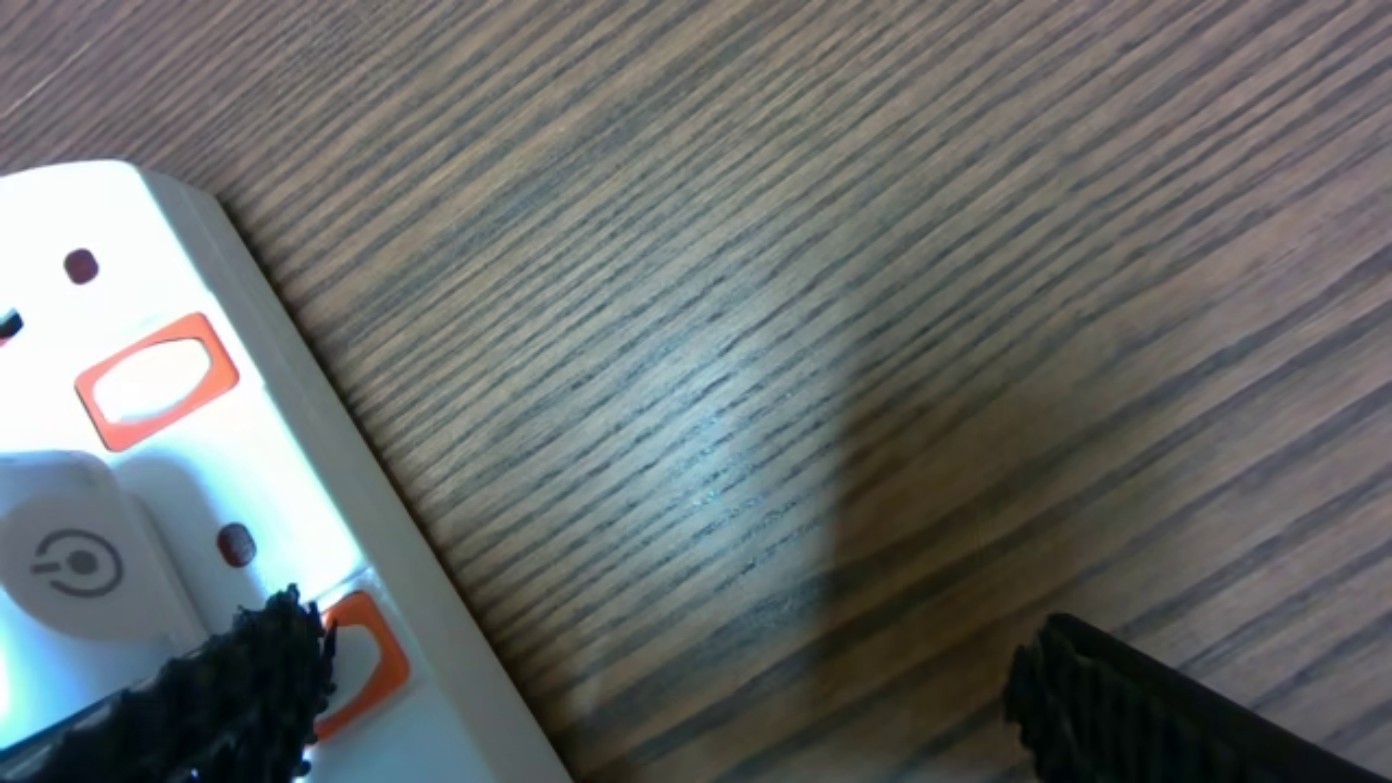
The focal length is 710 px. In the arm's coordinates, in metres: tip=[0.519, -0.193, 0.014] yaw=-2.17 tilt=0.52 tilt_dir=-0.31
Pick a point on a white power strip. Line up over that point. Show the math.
White power strip: pixel (162, 379)
Going straight down, the gripper lands at: (712, 607)
Gap right in the picture ≈ -0.087 m
Gap up in the picture ≈ 0.036 m
Picture right, in the arm's axes = (cos(yaw), sin(yaw)) = (cos(-2.17), sin(-2.17)) = (-0.564, -0.826)
Picture up, in the arm's axes = (-sin(yaw), cos(yaw)) = (0.826, -0.564)
Move = gap right × picture right + gap up × picture up = -0.087 × (-0.564, -0.826) + 0.036 × (0.826, -0.564) = (0.079, 0.052) m
New position = tip + move = (0.519, -0.193) + (0.079, 0.052) = (0.598, -0.141) m
Distance to move = √(0.079² + 0.052²) = 0.095 m
Lined up already (within 0.02 m)? 0.095 ≥ 0.02, so no
